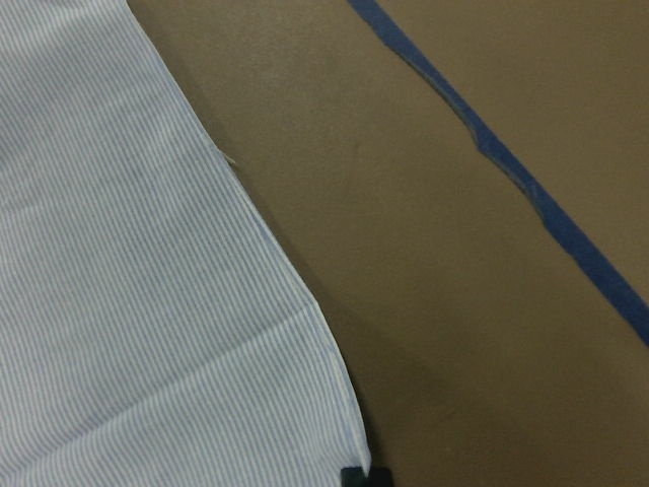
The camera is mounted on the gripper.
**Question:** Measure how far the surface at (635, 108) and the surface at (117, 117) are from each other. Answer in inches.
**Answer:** about 9.2 in

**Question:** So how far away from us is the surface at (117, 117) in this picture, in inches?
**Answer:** about 9.1 in

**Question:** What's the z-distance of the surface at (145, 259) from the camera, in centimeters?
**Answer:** about 21.3 cm

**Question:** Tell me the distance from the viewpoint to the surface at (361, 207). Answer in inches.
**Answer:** about 8.0 in

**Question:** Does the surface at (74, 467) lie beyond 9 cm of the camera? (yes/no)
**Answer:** yes

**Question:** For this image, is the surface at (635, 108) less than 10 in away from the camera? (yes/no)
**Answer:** yes

